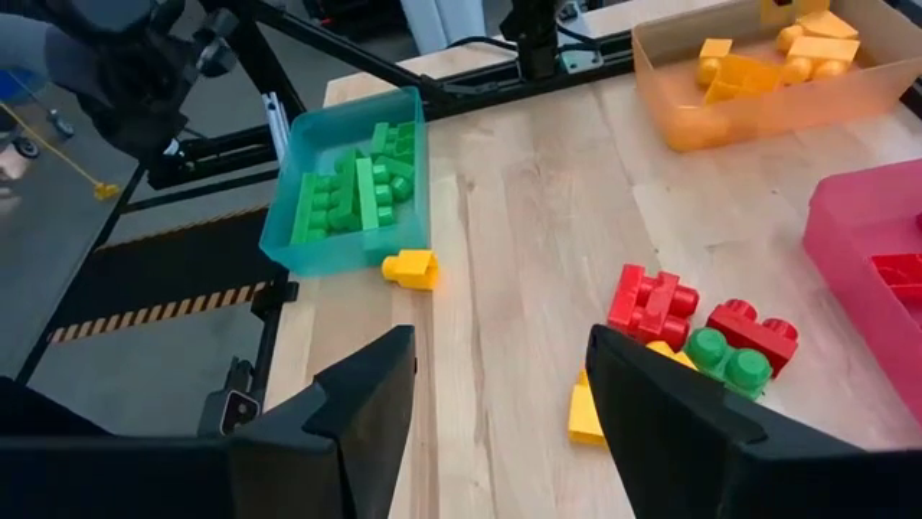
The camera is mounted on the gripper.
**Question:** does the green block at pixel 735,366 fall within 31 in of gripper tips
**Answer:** Yep.

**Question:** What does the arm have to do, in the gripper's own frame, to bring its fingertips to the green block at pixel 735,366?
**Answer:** 7.8 in to the right / 5.6 in down / 8.2 in forward.

